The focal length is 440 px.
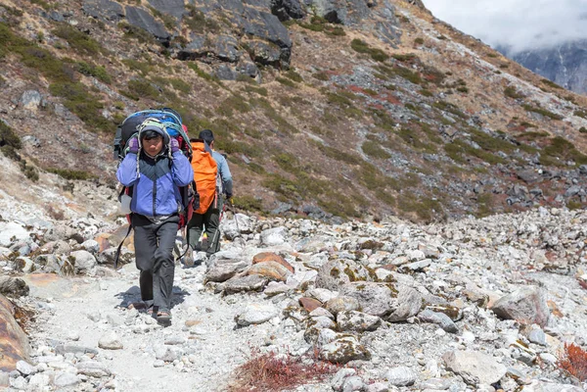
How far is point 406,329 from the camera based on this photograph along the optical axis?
4746 mm

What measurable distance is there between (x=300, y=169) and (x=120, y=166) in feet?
58.7

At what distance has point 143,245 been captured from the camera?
16.5 ft

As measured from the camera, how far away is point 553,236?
52.0 ft

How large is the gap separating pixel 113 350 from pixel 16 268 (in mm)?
3132

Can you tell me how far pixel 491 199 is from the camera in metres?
27.9

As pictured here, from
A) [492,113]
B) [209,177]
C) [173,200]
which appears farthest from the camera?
[492,113]

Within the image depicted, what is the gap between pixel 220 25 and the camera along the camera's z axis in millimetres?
35000

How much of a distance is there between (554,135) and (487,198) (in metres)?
18.7

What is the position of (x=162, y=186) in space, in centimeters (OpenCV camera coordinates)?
(-148, -11, 496)

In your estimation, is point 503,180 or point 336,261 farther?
point 503,180

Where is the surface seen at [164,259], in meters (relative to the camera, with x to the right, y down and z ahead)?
(-1.46, 0.71, 4.96)

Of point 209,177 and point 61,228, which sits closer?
point 209,177

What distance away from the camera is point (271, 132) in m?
26.1

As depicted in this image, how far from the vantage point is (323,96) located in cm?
3547

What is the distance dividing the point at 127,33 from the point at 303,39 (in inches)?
918

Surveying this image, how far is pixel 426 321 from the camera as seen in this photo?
16.4 ft

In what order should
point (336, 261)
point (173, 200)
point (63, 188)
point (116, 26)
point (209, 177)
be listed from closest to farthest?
1. point (173, 200)
2. point (336, 261)
3. point (209, 177)
4. point (63, 188)
5. point (116, 26)

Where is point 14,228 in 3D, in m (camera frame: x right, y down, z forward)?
(-5.23, 0.61, 8.22)

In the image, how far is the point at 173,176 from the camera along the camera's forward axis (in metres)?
5.01

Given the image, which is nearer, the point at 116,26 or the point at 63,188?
the point at 63,188

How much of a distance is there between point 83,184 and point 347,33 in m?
44.0

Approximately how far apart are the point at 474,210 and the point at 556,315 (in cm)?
1957
